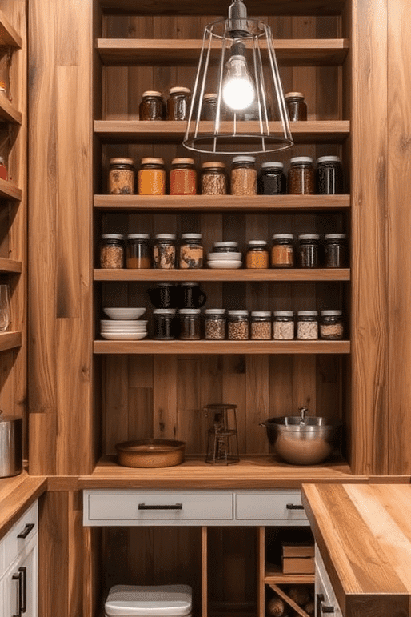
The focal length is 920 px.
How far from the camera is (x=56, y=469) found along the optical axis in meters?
3.46

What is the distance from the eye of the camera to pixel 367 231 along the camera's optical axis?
3454mm

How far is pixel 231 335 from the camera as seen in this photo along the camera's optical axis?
3.54m

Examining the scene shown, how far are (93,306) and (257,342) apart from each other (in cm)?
64

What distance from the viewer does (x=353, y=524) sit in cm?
223

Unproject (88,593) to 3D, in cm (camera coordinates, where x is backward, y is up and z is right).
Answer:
(-342, -105, -43)

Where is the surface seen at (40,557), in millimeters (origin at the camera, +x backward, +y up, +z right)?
(-3456, -929, -616)

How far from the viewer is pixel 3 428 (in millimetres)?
3338

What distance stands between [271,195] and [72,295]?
0.85m

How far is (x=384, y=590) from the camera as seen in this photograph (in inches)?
67.1

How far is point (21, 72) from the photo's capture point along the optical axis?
348cm

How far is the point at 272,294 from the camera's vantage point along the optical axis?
3802 mm

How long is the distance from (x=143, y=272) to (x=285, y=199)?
605 mm

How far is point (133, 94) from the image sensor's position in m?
3.84

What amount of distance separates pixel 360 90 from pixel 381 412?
1216mm

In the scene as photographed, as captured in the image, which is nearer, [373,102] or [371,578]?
[371,578]

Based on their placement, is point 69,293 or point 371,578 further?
point 69,293

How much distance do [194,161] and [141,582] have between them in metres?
1.74

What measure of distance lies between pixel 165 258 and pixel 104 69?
0.90 metres

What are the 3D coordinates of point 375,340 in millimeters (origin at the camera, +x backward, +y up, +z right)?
(-3461, -120, 642)

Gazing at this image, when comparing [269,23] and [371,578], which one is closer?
[371,578]
